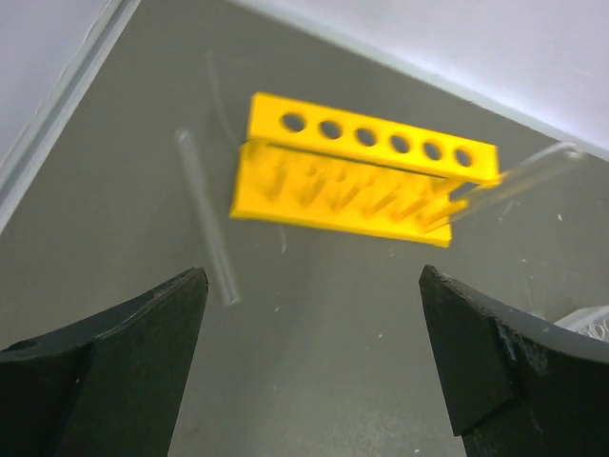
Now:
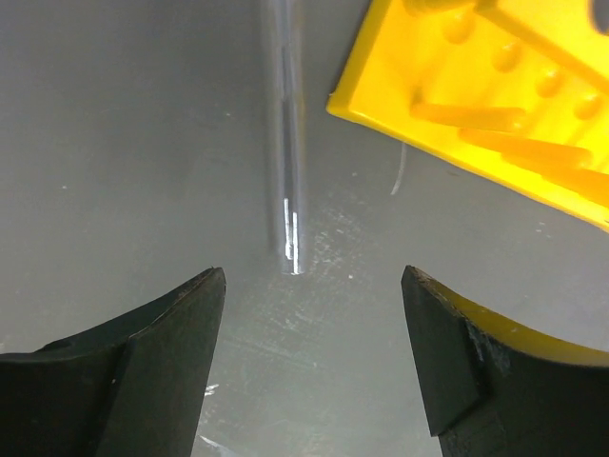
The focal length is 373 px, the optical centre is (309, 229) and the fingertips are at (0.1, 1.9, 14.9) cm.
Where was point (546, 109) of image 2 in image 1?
[344, 185]
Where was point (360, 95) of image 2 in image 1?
[242, 201]
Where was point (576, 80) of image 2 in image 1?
[353, 168]
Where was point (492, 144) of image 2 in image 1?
[322, 204]
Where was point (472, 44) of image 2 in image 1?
[289, 168]
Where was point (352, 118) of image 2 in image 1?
[242, 215]
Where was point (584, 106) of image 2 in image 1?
[366, 180]
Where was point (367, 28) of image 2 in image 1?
[237, 177]
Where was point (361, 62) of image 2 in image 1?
[238, 188]
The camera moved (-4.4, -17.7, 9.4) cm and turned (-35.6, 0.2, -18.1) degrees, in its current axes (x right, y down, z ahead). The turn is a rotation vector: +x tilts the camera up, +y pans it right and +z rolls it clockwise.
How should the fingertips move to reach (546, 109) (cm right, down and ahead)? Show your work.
Match in image 1: (344, 185)
Lens distortion: small
Corrected for the turn = (344, 185) rotated by (35.6, -0.2, 18.1) degrees = (415, -85)
Disparity in y = -85 − 109 = -194 px
Pixels from centre = -85 − 229 = -314 px
Depth = (focal length × move down − pixels from centre × move ahead) ÷ disparity = (373 × (-17.7) − (-314) × 9.4) ÷ (-194) = (-6602.1 − (-2951.6)) ÷ (-194) = -3650.5 ÷ (-194) = 18.8 cm
Right of the camera ≈ 12.1 cm
Down from the camera ≈ -6.1 cm
Offset = (right, down, depth) − fingertips = (12.1, -6.1, 18.8) − (0.1, 1.9, 14.9) = (12.0, -8.0, 3.9) cm
If I closed now, would that point be between the fingertips? no
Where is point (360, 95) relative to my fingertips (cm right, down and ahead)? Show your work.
Match in image 1: (242, 201)
Lens distortion: small
Corrected for the turn = (242, 201) rotated by (35.6, -0.2, 18.1) degrees = (280, -108)
Disparity in y = -108 − 95 = -203 px
Pixels from centre = -108 − 229 = -337 px
Depth = (focal length × move down − pixels from centre × move ahead) ÷ disparity = (373 × (-17.7) − (-337) × 9.4) ÷ (-203) = (-6602.1 − (-3167.8)) ÷ (-203) = -3434.3 ÷ (-203) = 16.9 cm
Right of the camera = (x − centre x) × depth ÷ focal length = (360 − 309) × 16.9 ÷ 373 = 2.3 cm
Down from the camera = (y − centre y) × depth ÷ focal length = (95 − 229) × 16.9 ÷ 373 = -6.1 cm
Offset = (right, down, depth) − fingertips = (2.3, -6.1, 16.9) − (0.1, 1.9, 14.9) = (2.2, -8.0, 2.0) cm
If I closed now, would that point be between the fingertips? no
